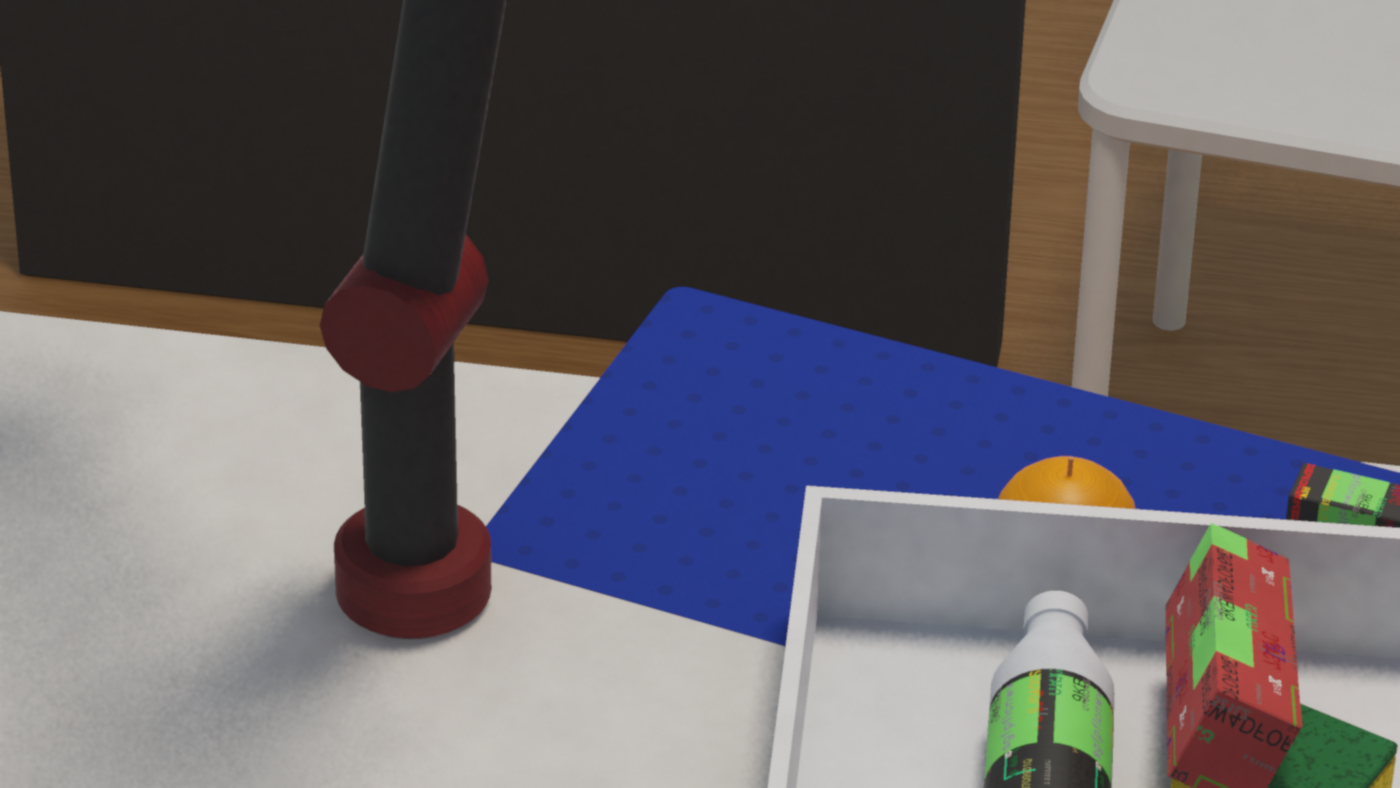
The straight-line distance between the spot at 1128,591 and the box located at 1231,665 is 0.6 ft.
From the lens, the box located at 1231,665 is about 6.2 ft away.
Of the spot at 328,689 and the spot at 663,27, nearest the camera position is the spot at 328,689.
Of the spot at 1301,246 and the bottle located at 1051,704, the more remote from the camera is the spot at 1301,246.
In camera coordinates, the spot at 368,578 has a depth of 6.8 ft.
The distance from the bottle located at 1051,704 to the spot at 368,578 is 1.1 ft.
